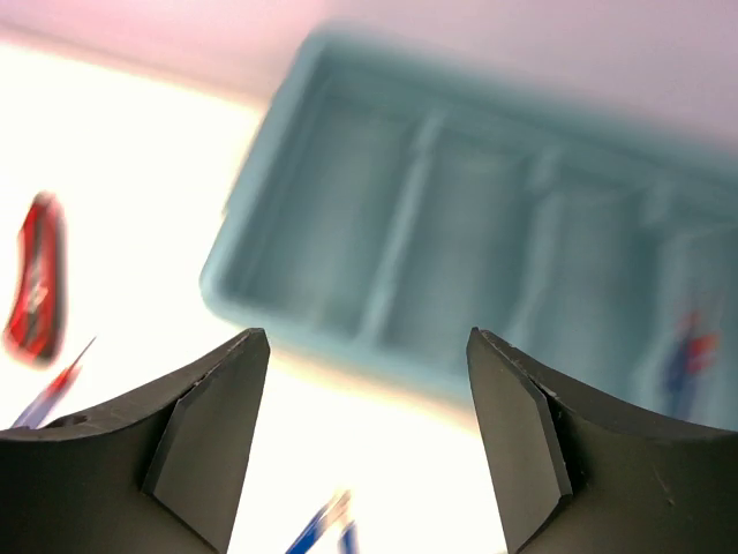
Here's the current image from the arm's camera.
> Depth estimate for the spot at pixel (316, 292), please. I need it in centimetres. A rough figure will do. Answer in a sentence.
The distance between the lens and the spot at pixel (316, 292) is 41 cm.
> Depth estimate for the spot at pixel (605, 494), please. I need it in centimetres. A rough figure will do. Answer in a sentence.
In this image, the depth of the spot at pixel (605, 494) is roughly 6 cm.
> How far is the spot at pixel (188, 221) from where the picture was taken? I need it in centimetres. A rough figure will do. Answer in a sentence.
The camera sees the spot at pixel (188, 221) at a depth of 44 cm.
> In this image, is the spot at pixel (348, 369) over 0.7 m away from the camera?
No.
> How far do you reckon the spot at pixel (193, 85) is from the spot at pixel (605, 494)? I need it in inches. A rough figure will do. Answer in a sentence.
The vector from the spot at pixel (193, 85) to the spot at pixel (605, 494) has a length of 21 in.
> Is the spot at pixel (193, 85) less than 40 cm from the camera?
No.
